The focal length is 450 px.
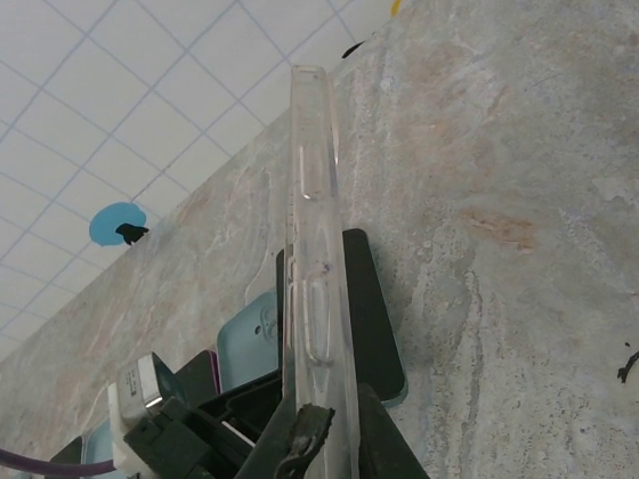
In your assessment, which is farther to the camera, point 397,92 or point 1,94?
point 1,94

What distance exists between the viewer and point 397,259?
31.7 centimetres

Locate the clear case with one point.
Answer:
[312,200]

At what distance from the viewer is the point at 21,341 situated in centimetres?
72.9

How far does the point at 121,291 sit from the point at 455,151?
0.45 m

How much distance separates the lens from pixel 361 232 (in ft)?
1.09

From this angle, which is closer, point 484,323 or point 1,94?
point 484,323

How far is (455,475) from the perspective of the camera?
0.747 ft

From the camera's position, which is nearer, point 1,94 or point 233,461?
point 233,461

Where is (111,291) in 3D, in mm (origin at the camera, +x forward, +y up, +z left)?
(591, -69, 277)

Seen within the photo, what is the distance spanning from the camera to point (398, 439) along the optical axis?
0.07 metres

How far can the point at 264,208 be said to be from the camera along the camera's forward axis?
453 mm

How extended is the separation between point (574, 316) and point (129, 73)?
47.0cm

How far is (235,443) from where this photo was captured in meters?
0.20

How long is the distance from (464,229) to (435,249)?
0.91 inches

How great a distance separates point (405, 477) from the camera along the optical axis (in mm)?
59

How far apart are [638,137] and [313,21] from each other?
0.35m

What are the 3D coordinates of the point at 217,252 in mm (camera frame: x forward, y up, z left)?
(470, -14, 107)
